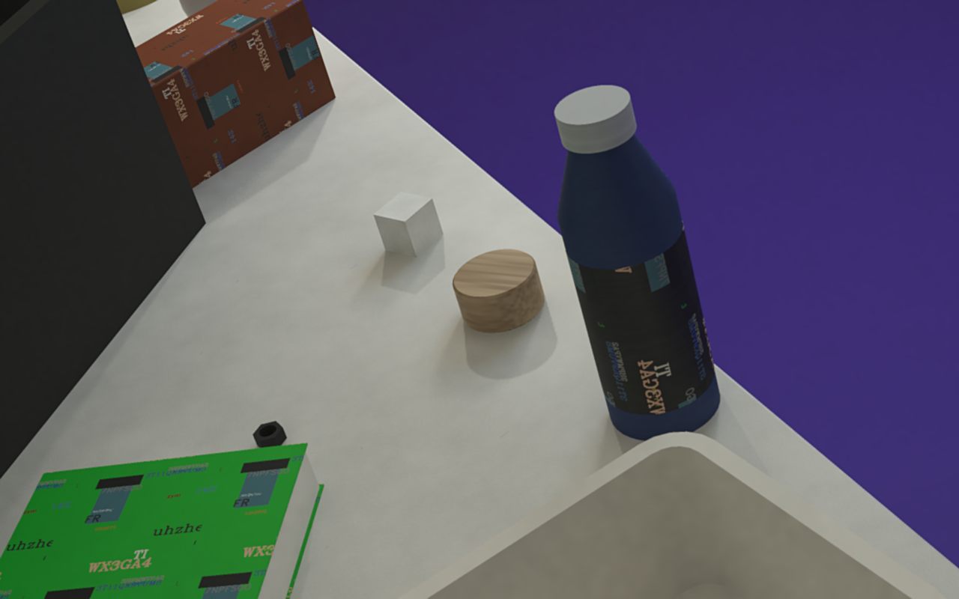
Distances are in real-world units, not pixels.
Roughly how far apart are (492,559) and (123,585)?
188 millimetres

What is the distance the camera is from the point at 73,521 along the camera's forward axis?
72.8cm

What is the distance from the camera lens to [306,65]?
1.048 metres

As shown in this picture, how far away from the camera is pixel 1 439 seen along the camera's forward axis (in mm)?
815

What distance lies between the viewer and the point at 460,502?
71.3 cm

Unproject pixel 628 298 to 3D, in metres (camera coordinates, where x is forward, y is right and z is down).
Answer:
(0.672, 0.060, 0.000)

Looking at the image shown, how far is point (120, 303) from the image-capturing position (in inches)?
35.52

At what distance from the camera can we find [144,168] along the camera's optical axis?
92.2cm

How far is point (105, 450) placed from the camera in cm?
81.2

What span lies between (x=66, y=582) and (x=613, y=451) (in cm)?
23.6

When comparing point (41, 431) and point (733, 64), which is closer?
point (41, 431)

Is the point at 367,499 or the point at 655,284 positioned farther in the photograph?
the point at 367,499

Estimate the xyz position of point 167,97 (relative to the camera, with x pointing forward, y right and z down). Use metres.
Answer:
(0.988, -0.184, -0.119)

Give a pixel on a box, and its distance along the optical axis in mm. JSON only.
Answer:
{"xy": [234, 79], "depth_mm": 1016}

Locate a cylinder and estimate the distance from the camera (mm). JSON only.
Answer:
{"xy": [499, 290], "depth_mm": 799}

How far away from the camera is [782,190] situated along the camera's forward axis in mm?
2026

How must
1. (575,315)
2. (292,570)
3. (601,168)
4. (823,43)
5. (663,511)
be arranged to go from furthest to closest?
1. (823,43)
2. (575,315)
3. (292,570)
4. (601,168)
5. (663,511)

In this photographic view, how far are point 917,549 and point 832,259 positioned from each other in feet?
4.224

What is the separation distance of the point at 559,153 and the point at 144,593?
1.612m
